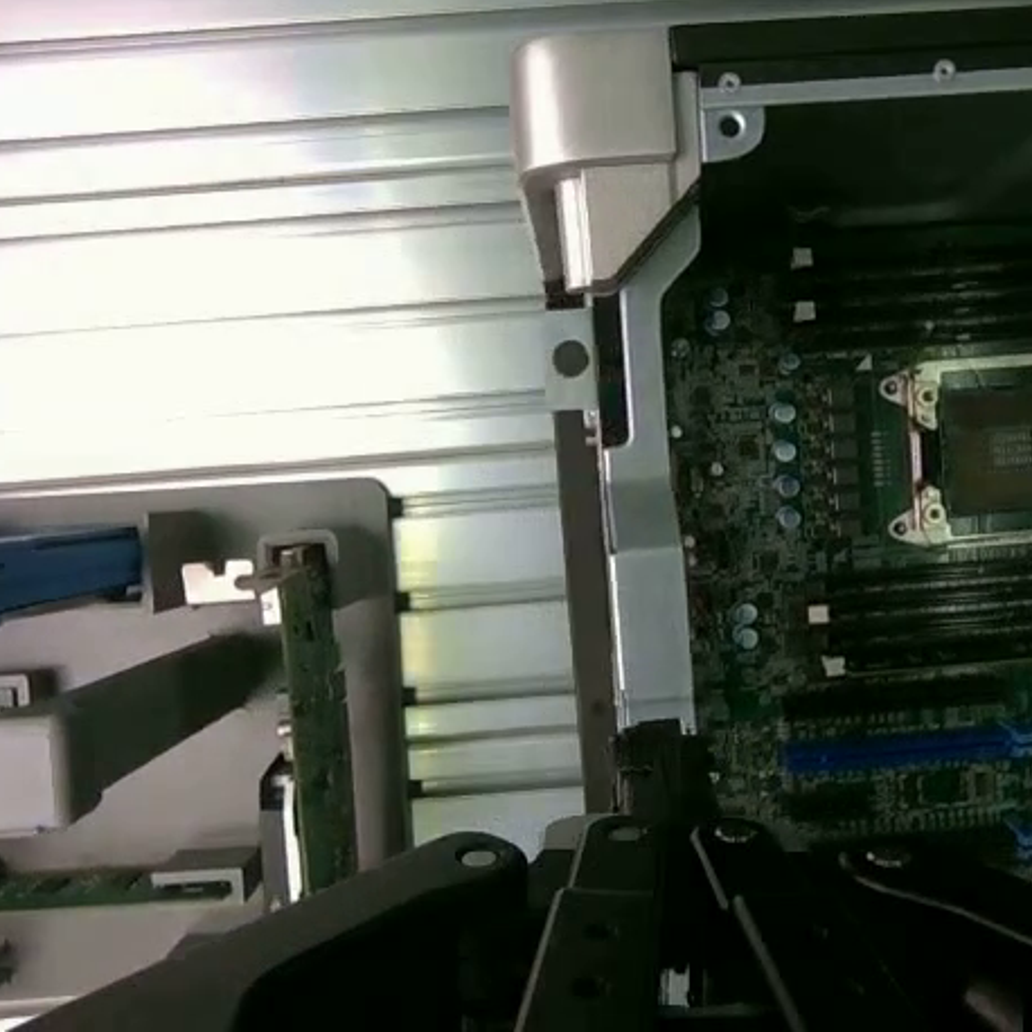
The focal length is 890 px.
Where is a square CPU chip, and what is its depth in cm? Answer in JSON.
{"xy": [1010, 440], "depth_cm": 35.5}
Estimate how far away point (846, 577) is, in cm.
35.4
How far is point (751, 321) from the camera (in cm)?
35.3
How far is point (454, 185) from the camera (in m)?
0.36
